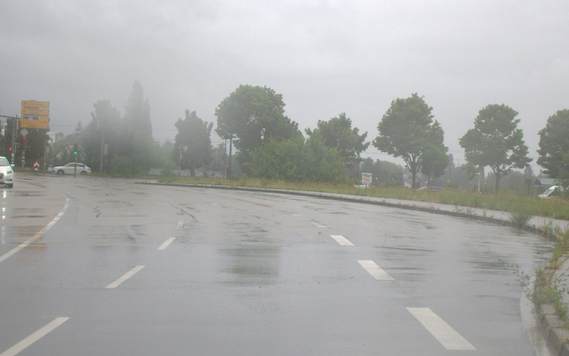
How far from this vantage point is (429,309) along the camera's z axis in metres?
12.7

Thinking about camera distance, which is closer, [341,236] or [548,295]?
[548,295]

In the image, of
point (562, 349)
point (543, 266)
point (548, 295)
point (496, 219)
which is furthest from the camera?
point (496, 219)

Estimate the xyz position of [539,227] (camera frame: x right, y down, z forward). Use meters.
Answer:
(6.99, 1.34, 32.46)

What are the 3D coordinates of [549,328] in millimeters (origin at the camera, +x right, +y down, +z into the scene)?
(2326, 1312, 10395)

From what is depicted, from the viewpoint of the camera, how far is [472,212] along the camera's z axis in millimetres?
40636

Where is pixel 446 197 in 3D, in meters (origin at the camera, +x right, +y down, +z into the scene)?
(6.89, 0.80, 50.22)

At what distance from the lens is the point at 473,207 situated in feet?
135

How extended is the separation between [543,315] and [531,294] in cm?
85

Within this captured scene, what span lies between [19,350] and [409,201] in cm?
3984

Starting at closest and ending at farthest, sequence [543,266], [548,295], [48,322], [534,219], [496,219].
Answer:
[48,322] → [548,295] → [543,266] → [534,219] → [496,219]

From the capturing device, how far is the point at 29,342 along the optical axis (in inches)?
387

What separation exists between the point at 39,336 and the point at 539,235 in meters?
25.4

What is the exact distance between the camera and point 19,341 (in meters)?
9.60

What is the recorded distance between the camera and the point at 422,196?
52948 millimetres

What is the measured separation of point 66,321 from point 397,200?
39.2 m

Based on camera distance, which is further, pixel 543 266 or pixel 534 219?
pixel 534 219

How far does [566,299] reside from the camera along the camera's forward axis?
480 inches

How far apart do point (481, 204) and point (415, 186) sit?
40.9ft

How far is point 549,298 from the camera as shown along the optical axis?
12.3 metres

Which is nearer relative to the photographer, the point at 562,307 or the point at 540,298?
the point at 562,307

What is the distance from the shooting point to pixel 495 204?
44650 millimetres

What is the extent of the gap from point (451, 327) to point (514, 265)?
1.72 metres
